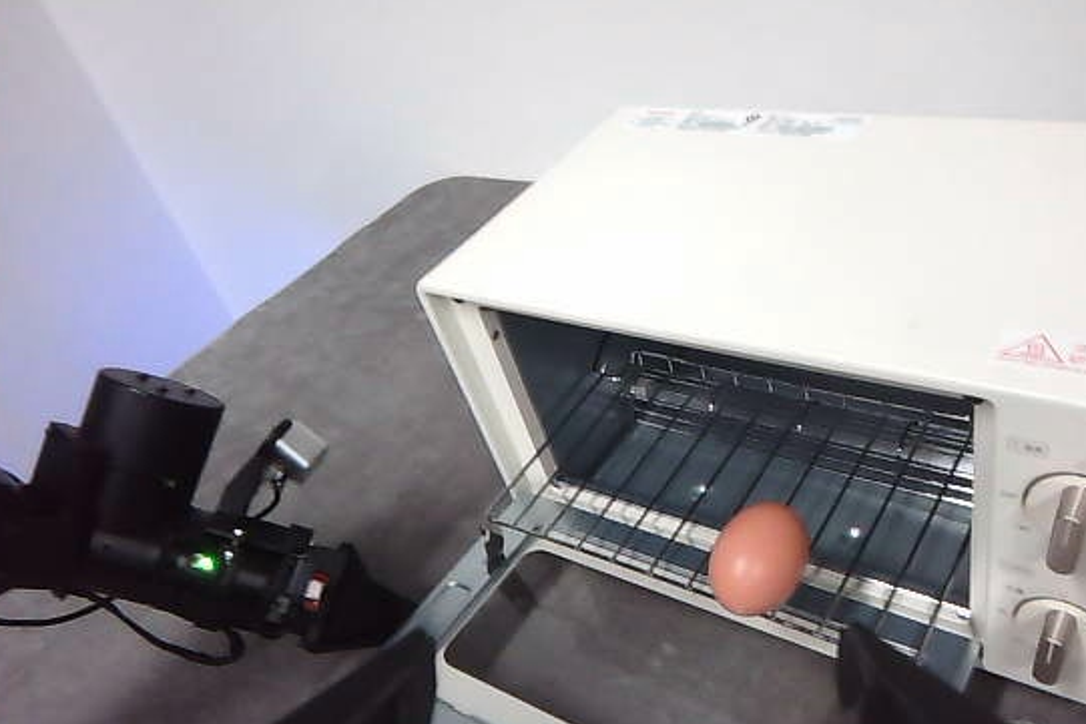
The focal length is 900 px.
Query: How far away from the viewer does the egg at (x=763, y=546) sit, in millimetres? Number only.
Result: 433
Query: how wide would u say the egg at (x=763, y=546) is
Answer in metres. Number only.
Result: 0.044
